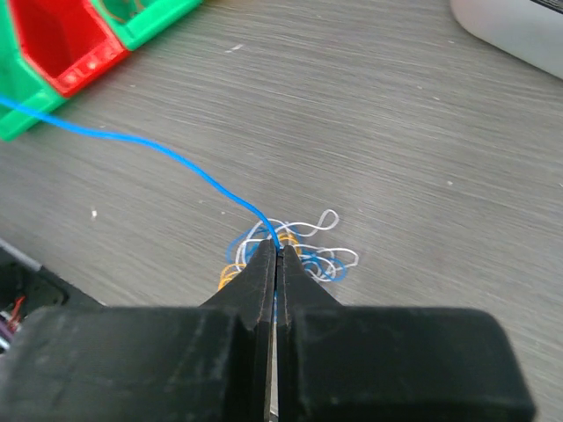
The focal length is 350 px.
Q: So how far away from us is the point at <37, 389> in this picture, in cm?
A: About 3.0 cm
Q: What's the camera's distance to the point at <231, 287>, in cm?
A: About 9.6 cm
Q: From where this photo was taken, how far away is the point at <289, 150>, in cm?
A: About 39.9 cm
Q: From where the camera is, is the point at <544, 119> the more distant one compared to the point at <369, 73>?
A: Nope
